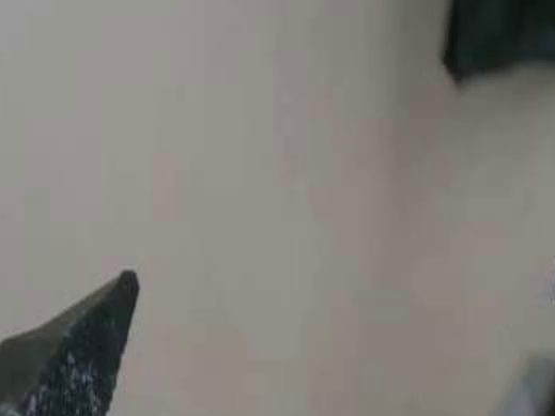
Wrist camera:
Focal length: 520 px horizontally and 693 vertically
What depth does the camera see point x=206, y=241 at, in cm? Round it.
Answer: The depth is 55 cm.
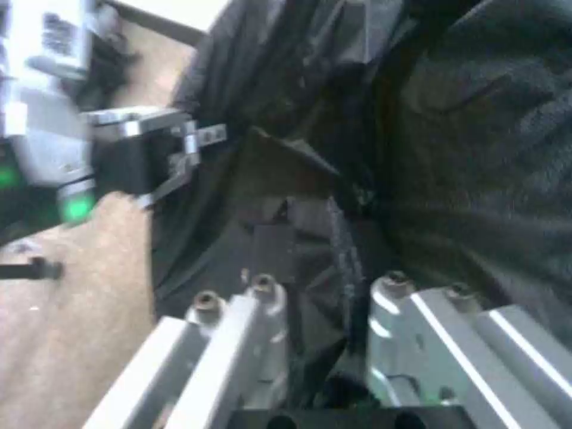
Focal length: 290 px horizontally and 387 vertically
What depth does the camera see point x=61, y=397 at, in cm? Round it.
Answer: The depth is 57 cm.
